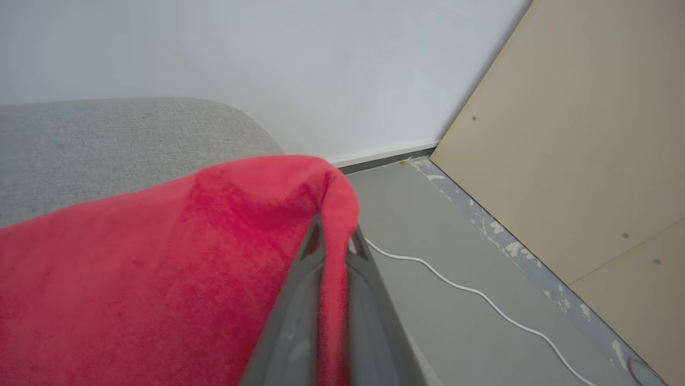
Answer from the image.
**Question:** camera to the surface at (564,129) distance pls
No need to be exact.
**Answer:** 0.62 meters

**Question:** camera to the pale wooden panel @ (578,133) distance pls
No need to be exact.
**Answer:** 0.61 meters

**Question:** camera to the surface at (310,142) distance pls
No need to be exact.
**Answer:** 0.55 meters

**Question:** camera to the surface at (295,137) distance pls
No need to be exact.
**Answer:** 0.53 meters

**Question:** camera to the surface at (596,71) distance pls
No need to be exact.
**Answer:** 0.54 meters

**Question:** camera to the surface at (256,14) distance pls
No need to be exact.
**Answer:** 0.36 meters

